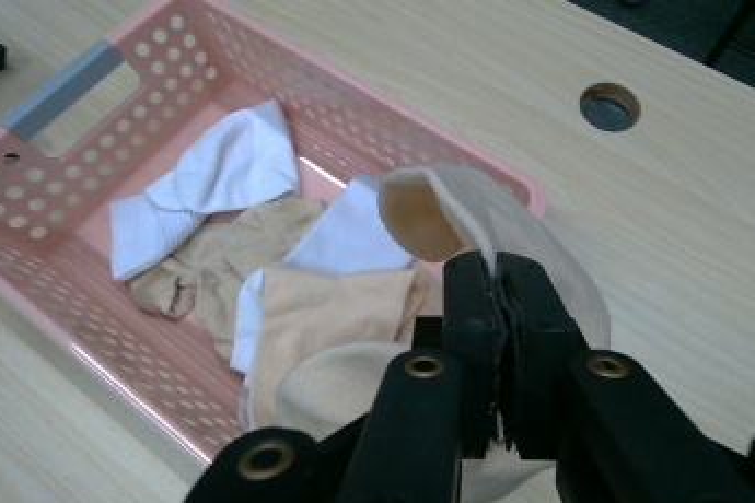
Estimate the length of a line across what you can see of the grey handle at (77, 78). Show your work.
Actual span ≈ 7.8 cm
Edge pixels: (12, 132), (115, 48)
Apparent span = √((115 - 12)² + (132 - 48)²) = 133 px
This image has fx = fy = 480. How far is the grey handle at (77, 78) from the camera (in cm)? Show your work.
Distance = focal length × actual span / apparent span = 480 × 7.8 / 133 = 28.2 cm
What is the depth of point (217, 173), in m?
0.335
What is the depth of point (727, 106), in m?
0.385
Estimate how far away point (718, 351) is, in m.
0.315
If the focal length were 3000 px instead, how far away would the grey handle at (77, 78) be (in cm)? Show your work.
Distance = focal length × actual span / apparent span = 3000 × 7.8 / 133 = 175.9 cm
